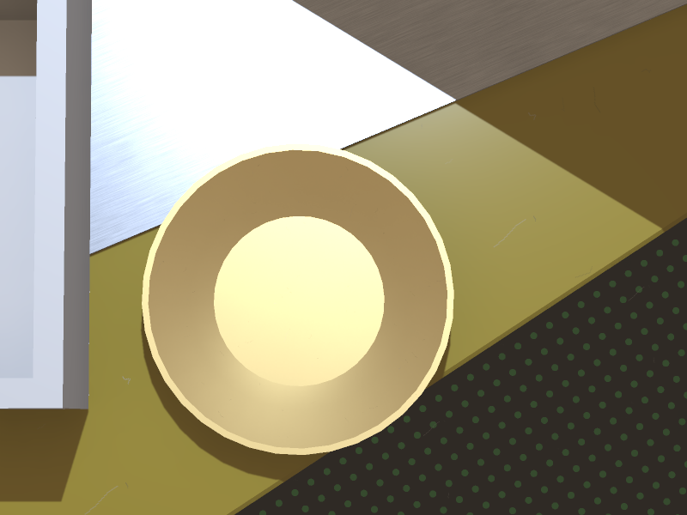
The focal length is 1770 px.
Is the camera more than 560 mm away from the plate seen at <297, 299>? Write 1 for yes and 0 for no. 1
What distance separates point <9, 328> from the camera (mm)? I'd estimate 841 mm.
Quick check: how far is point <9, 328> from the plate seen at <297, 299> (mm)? I'd say 137 mm.
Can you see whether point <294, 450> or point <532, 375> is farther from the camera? I think point <532, 375>.
